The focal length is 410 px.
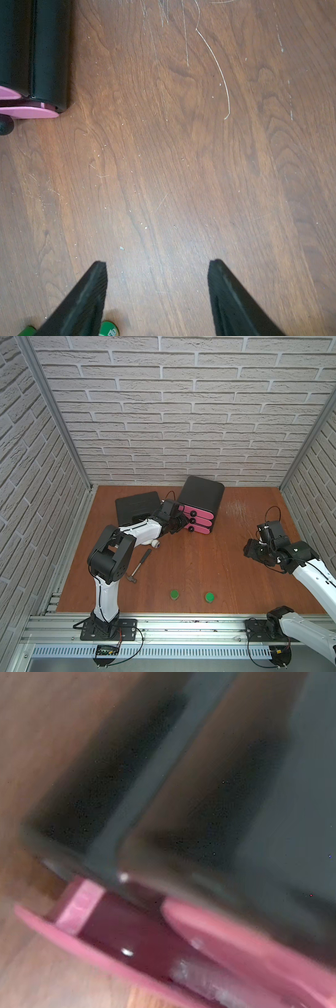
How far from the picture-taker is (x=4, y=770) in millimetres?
129

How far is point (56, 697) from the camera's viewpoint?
0.436 feet

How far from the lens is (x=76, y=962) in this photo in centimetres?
14.0

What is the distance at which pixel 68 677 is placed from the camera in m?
0.134

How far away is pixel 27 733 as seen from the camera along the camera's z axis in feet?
0.428

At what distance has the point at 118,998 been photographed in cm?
14.6

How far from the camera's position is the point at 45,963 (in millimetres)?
136

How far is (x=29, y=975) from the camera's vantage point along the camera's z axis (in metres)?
0.135
